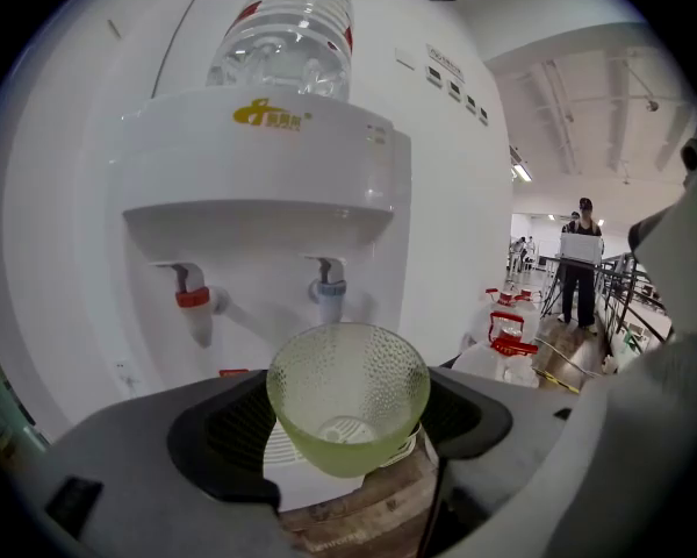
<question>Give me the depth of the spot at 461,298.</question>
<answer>roughly 75.2 cm</answer>
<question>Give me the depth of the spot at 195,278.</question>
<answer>roughly 12.3 cm</answer>
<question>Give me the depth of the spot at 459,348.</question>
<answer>roughly 86.1 cm</answer>
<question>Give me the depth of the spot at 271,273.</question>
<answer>roughly 16.7 cm</answer>
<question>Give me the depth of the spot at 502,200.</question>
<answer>roughly 79.6 cm</answer>
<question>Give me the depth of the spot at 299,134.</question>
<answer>roughly 11.7 cm</answer>
